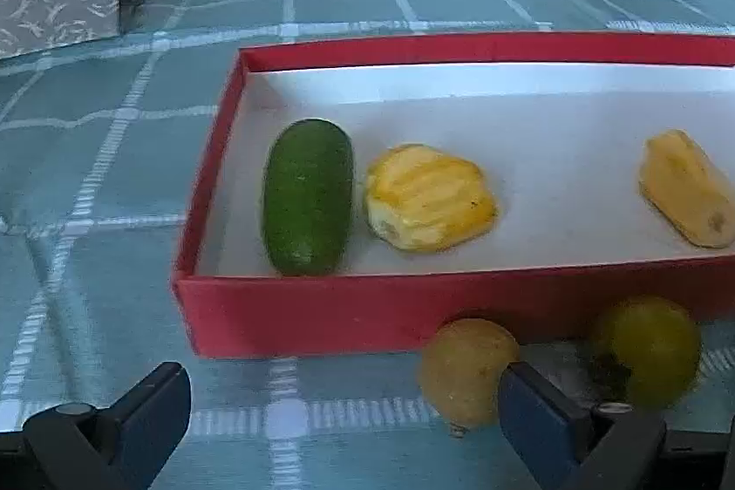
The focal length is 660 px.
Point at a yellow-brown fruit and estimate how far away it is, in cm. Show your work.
Position in the image: (466, 370)
Endpoints: (444, 419), (484, 319)
Apparent size = sqrt((484 - 444)**2 + (419 - 319)**2) = 108 px
True size ~ 2.9 cm
Depth = focal length * true size / apparent size = 660 * 2.9 / 108 = 17.7 cm
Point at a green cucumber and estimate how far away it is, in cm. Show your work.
Position in the image: (307, 196)
Endpoints: (261, 196), (353, 198)
Apparent size = sqrt((353 - 261)**2 + (198 - 196)**2) = 92 px
True size ~ 3.2 cm
Depth = focal length * true size / apparent size = 660 * 3.2 / 92 = 23.0 cm
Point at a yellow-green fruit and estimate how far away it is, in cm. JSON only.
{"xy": [649, 348], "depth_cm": 16.1}
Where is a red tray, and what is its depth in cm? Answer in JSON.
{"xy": [561, 301], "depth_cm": 18.4}
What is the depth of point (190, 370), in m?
0.20
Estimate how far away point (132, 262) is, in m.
0.24
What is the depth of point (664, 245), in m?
0.23
